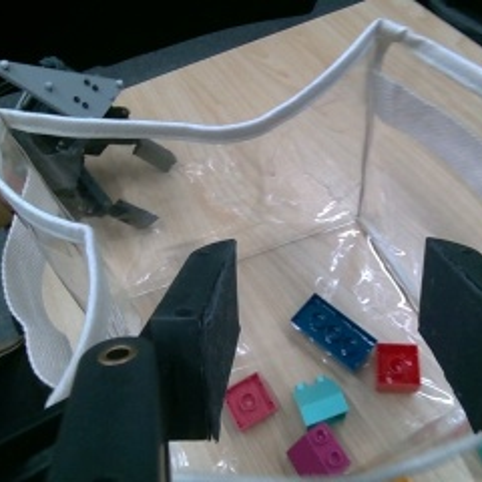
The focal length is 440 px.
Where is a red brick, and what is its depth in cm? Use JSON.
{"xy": [398, 366], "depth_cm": 32.3}
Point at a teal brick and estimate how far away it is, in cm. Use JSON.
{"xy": [320, 398], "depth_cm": 30.0}
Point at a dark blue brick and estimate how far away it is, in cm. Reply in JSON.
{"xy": [330, 330], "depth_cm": 34.5}
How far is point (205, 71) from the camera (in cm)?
54.8
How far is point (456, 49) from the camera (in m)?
0.57
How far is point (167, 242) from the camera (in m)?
0.41
